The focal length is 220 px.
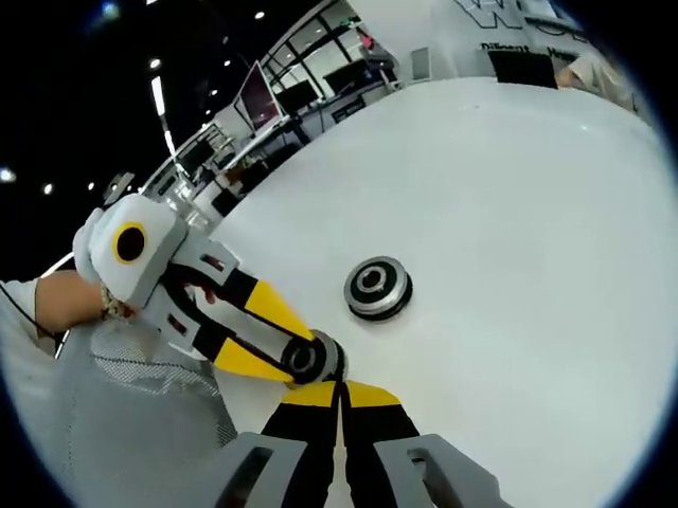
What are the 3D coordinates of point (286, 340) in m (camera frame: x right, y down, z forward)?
(-0.043, 0.055, 0.169)

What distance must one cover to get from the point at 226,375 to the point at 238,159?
614 millimetres

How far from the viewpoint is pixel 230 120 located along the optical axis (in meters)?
3.644

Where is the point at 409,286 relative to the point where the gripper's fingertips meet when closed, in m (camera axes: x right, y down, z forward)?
(0.039, -0.052, 0.011)

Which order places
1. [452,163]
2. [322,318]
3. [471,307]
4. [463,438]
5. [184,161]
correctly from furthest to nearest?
1. [184,161]
2. [452,163]
3. [322,318]
4. [471,307]
5. [463,438]

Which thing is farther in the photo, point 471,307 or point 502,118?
point 502,118

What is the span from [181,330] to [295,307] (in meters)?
0.097

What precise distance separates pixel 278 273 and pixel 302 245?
41mm

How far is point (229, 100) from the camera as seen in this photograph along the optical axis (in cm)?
334.8

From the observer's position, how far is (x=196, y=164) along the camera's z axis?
2.447 m

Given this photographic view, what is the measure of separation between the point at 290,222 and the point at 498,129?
1.109 ft

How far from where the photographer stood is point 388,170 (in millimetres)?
262

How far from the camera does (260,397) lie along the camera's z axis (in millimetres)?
145

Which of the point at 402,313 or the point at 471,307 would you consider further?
the point at 402,313

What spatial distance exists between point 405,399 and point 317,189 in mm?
304

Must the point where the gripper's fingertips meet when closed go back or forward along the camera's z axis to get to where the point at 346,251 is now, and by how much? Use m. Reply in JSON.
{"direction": "forward", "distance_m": 0.075}

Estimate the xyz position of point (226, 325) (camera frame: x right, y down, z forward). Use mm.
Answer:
(-129, 61, 223)

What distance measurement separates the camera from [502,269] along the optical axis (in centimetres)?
11.7

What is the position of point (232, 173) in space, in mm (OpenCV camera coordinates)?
(-1751, -1587, 3069)

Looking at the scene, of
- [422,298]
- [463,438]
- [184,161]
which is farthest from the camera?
[184,161]

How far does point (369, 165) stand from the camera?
0.975ft

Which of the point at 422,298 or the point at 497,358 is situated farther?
the point at 422,298

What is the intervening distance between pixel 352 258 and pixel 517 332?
0.459 ft

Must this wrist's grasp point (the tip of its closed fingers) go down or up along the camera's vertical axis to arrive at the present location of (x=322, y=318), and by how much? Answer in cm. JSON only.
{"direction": "up", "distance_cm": 2.6}

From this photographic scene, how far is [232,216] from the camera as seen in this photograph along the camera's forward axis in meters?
0.512

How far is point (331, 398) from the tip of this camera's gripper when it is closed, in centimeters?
4.9

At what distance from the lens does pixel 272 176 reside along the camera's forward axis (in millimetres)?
565
